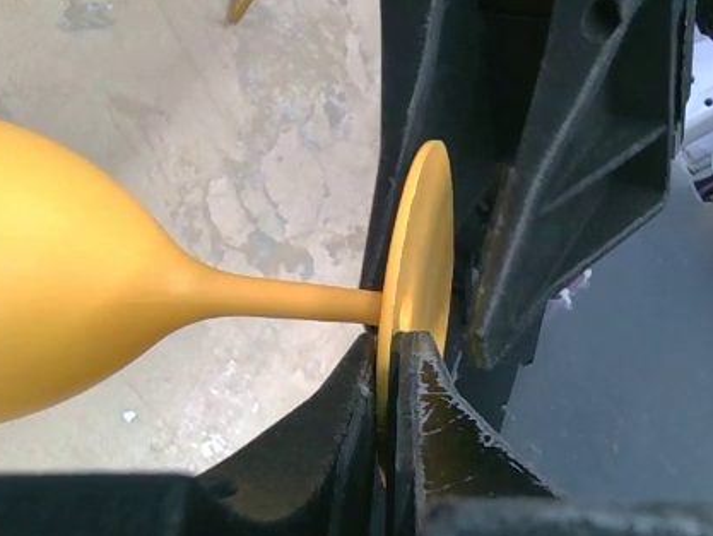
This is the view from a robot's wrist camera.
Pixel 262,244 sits 17.7 inches from the camera.
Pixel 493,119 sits 7.8 inches from the camera.
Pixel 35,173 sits 6.2 inches from the camera.
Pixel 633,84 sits 7.0 inches from the camera.
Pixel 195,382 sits 15.7 inches from the camera.
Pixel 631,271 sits 25.8 inches from the camera.
